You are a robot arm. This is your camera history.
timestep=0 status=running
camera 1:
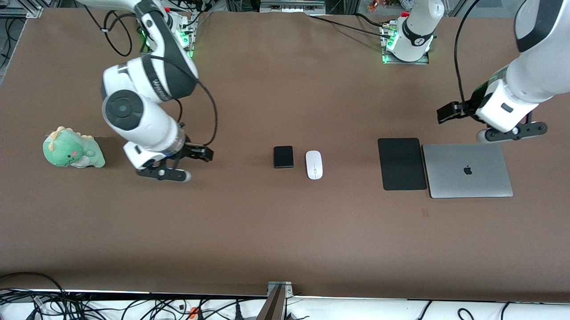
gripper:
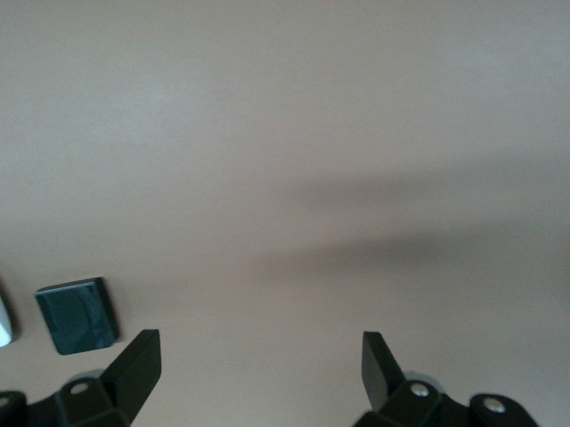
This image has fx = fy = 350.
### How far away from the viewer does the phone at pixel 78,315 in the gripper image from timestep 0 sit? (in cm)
Approximately 39.5cm

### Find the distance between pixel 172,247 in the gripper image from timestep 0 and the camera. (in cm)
Approximately 39.2cm

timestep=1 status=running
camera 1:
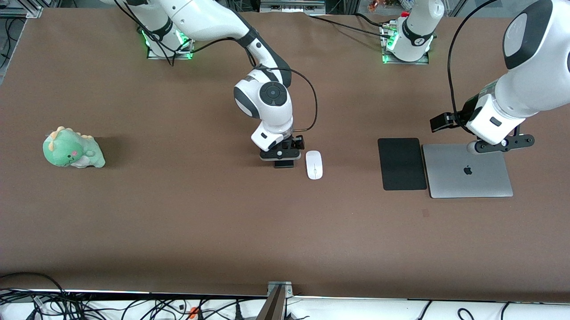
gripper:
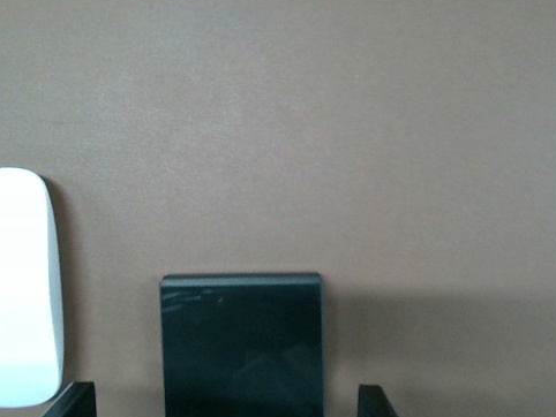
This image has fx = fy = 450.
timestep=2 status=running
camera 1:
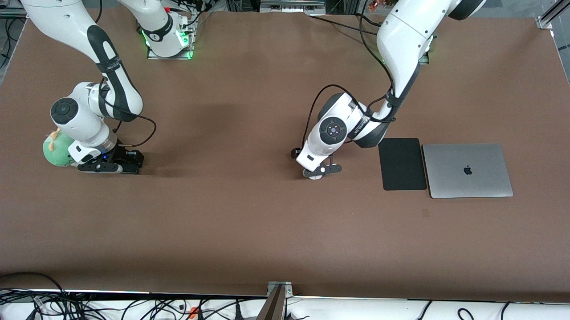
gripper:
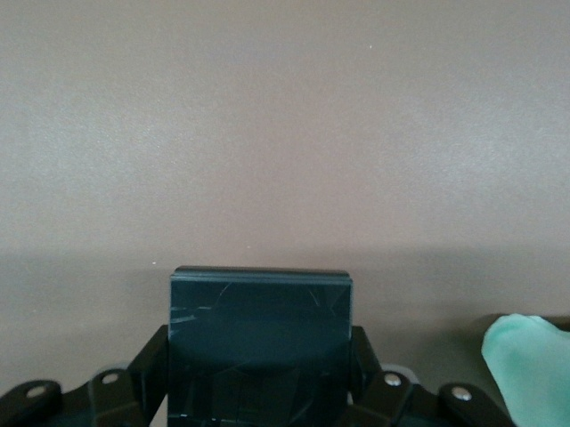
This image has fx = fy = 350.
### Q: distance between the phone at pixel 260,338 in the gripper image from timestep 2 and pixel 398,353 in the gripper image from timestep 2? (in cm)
Approximately 9.4cm

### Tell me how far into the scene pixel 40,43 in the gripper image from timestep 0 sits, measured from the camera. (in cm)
Approximately 34.6cm

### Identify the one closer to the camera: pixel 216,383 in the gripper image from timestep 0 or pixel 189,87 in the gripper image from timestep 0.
Pixel 189,87 in the gripper image from timestep 0

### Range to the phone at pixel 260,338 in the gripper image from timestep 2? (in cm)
Approximately 13.8cm

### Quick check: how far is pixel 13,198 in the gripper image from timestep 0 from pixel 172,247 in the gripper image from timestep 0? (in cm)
Approximately 18.4cm

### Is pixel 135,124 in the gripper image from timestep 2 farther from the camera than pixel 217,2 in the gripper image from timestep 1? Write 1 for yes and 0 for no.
0

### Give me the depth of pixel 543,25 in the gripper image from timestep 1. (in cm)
Approximately 21.0cm

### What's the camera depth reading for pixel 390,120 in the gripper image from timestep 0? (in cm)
Approximately 36.1cm

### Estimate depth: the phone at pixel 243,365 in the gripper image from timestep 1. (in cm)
Approximately 19.2cm

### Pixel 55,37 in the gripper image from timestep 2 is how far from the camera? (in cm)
Approximately 18.1cm

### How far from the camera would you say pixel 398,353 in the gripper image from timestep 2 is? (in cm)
Approximately 19.1cm

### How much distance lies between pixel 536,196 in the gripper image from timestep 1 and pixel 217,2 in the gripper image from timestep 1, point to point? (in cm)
Approximately 17.2cm

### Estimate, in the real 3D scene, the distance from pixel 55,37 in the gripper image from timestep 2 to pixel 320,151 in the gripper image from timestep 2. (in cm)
Approximately 15.3cm

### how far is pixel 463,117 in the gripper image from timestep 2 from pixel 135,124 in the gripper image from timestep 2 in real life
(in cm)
Approximately 17.9cm

